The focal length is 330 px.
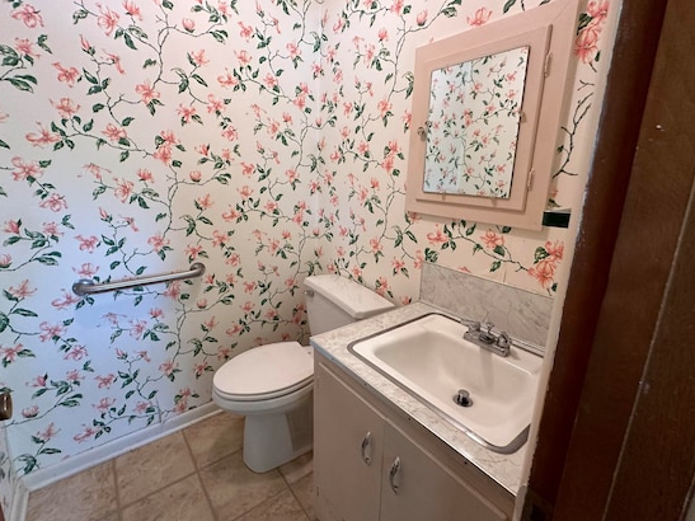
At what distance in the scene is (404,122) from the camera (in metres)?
1.31

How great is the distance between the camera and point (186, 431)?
171 cm

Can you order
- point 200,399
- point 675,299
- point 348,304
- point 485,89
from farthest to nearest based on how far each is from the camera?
point 200,399
point 348,304
point 485,89
point 675,299

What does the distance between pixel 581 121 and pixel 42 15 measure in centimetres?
172

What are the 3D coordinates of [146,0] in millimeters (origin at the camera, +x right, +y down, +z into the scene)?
(-773, -999, 1176)

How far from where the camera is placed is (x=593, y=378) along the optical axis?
297 mm

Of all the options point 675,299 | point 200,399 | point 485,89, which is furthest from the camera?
point 200,399

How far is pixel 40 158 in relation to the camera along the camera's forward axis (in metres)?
1.11

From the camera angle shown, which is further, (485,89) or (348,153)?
(348,153)

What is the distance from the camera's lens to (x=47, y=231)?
3.86 ft

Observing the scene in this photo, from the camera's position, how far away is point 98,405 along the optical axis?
1.44 metres

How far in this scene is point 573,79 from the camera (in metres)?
0.89

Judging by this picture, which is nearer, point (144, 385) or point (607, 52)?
point (607, 52)

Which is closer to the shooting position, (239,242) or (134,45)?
(134,45)

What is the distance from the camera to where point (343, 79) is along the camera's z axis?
155 centimetres

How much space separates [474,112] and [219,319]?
1464 millimetres

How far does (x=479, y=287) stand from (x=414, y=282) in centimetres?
29

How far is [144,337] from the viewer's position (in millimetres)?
1483

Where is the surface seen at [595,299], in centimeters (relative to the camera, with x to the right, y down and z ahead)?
(21, 3, 29)

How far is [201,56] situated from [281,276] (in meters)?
1.11

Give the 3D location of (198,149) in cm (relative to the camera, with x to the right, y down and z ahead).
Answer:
(-67, -50, 142)

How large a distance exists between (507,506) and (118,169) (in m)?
1.58

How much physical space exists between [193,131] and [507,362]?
148cm
